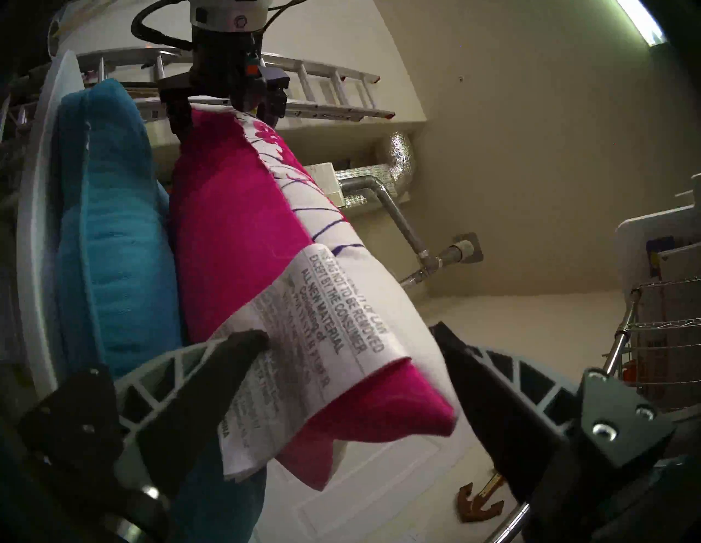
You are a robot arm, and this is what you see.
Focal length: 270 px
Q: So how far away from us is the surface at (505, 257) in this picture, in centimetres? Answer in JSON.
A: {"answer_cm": 218.9}
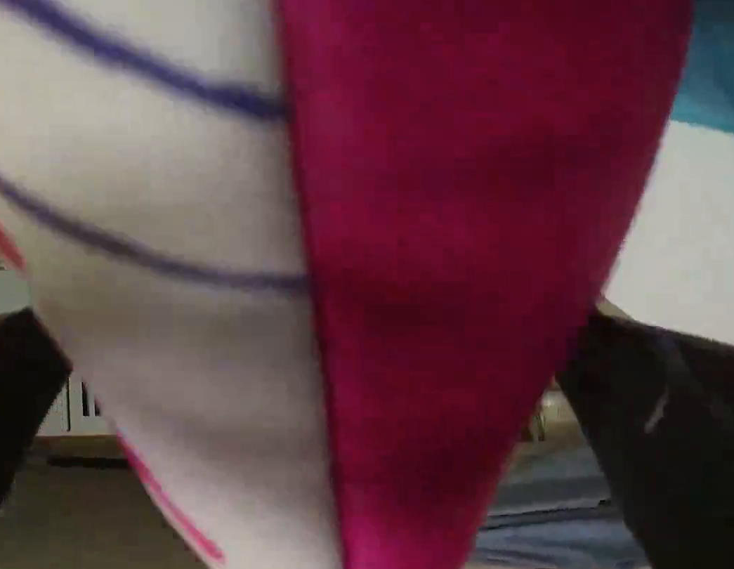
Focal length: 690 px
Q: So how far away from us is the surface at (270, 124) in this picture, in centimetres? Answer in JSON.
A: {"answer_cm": 5.2}
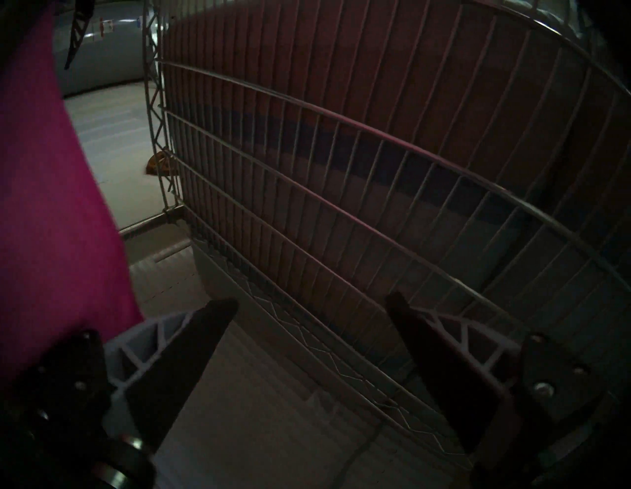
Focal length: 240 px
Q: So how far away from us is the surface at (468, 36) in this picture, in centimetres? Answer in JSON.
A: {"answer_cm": 10.7}
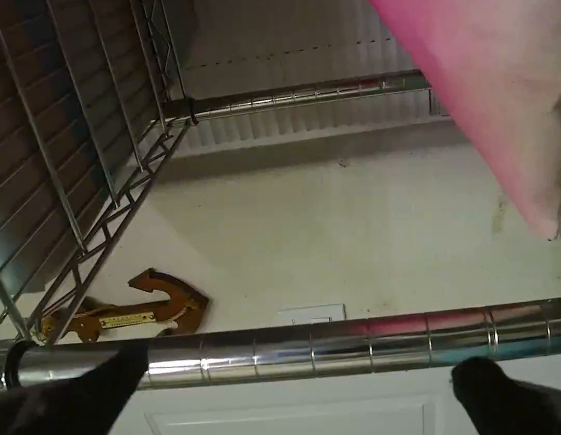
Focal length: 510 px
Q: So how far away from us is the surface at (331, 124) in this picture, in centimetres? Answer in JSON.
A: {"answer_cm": 75.3}
